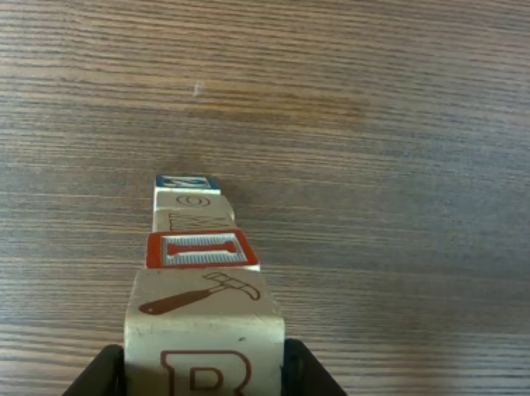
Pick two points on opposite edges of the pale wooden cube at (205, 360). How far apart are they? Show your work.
True size ~ 3.0 cm
Opposite edges: (125, 362), (281, 359)
Size in pixels = sqrt((281 - 125)**2 + (362 - 359)**2) = 156 px
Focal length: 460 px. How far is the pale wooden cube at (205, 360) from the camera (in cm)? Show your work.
Distance = focal length * true size / size in pixels = 460 * 3.0 / 156 = 8.8 cm
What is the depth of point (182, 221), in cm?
16.0
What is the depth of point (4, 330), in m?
0.244
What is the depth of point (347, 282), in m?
0.255
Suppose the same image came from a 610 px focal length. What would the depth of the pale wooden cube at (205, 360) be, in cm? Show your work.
Distance = focal length * true size / size in pixels = 610 * 3.0 / 156 = 11.7 cm
